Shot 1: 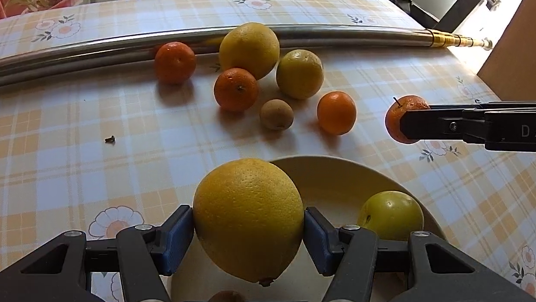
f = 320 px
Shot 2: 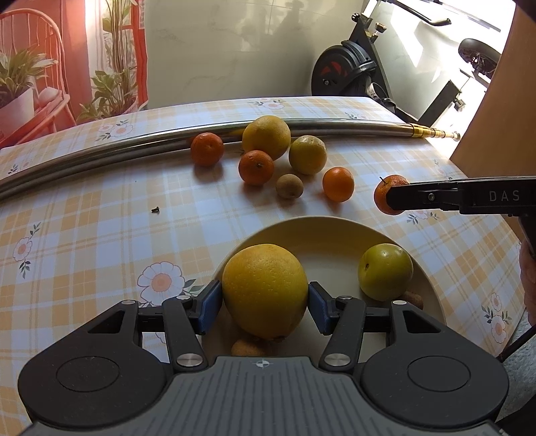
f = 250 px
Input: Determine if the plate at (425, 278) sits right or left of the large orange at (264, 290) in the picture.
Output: right
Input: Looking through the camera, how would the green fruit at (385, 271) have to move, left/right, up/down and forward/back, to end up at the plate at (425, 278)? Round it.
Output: right 5 centimetres, down 1 centimetre, forward 2 centimetres
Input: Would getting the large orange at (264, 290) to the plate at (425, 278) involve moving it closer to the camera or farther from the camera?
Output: farther
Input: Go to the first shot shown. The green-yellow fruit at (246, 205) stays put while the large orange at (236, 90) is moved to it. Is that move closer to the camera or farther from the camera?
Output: closer
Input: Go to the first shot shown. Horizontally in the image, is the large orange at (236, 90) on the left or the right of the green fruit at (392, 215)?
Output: left
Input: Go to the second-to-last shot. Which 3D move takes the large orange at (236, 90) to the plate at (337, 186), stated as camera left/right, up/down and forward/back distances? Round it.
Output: right 8 centimetres, down 7 centimetres, back 3 centimetres
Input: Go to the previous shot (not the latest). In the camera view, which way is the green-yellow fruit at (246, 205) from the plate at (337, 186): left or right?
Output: left
